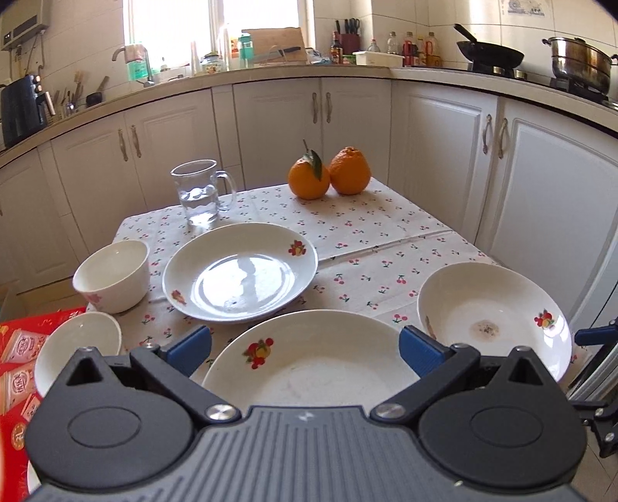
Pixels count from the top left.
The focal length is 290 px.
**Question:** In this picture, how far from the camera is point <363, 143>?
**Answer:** Estimated at 1310 millimetres.

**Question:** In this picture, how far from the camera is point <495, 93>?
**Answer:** Estimated at 670 millimetres.

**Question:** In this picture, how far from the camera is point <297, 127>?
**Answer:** Estimated at 1168 millimetres.

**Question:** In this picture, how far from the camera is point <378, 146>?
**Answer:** Estimated at 1345 millimetres.

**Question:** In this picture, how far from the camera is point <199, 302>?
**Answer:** Estimated at 308 millimetres.

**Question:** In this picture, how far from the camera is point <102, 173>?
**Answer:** Estimated at 954 millimetres.

